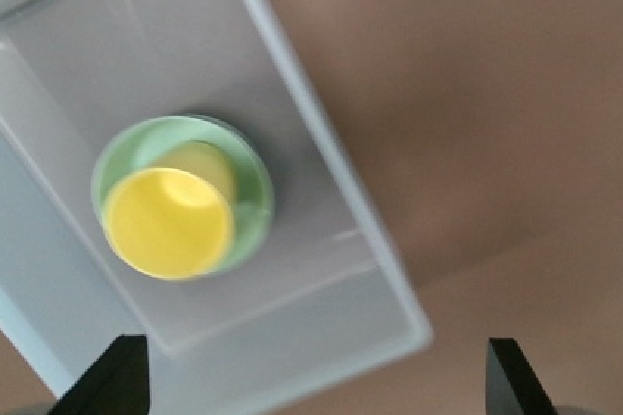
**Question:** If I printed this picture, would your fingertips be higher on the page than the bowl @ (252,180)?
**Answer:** No.

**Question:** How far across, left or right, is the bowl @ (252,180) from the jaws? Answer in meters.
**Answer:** Left: 0.064 m.

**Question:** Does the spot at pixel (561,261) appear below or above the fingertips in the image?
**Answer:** Above.

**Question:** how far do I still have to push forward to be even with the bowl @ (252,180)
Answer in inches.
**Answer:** About 9.6 in.

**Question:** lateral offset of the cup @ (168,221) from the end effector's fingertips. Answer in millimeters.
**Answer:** Left: 107 mm.

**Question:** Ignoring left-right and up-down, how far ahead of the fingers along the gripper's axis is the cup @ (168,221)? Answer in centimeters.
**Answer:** About 19.0 cm.

